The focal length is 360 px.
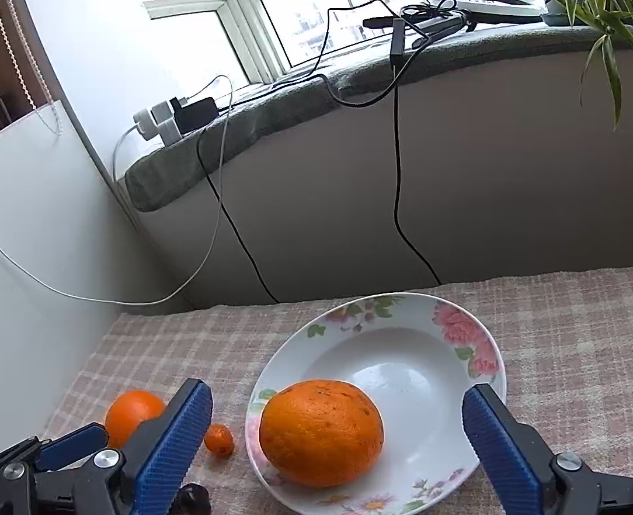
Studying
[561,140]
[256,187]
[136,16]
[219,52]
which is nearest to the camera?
[561,140]

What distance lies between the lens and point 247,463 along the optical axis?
24.1 centimetres

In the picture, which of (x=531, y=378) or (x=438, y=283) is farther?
(x=438, y=283)

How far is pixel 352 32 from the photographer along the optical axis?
39.26 inches

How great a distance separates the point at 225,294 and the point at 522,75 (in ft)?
1.811

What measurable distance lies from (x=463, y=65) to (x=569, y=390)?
0.305 meters

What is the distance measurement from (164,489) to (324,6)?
1.245 metres

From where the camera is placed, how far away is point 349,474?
0.559 ft

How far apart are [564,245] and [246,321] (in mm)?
394

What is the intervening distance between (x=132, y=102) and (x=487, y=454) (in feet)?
2.562

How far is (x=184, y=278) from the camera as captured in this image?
654 millimetres

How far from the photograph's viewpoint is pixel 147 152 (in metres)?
0.557

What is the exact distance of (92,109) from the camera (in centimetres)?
53.5

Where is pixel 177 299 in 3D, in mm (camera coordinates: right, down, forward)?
(-283, 81, 693)

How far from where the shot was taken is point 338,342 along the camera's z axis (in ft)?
0.927

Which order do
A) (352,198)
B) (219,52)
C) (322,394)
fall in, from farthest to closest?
(219,52)
(352,198)
(322,394)

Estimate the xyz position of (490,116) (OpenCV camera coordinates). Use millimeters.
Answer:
(176, -150, 322)

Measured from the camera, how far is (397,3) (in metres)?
0.891

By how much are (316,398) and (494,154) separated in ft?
1.020

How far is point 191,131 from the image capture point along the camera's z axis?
0.496 metres

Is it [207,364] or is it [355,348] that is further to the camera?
[207,364]

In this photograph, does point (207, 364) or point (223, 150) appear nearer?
point (207, 364)

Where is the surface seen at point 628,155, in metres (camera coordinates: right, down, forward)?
(0.339, -0.124, 0.274)
